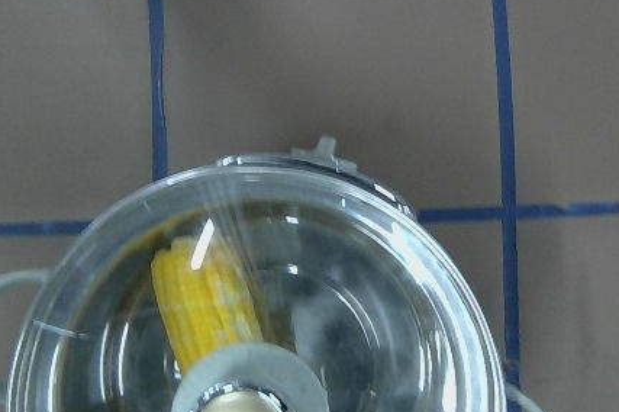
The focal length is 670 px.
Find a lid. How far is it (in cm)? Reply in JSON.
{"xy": [255, 325], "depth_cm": 38.9}
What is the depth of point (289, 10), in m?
0.471
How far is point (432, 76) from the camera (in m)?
0.470
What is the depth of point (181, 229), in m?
0.362
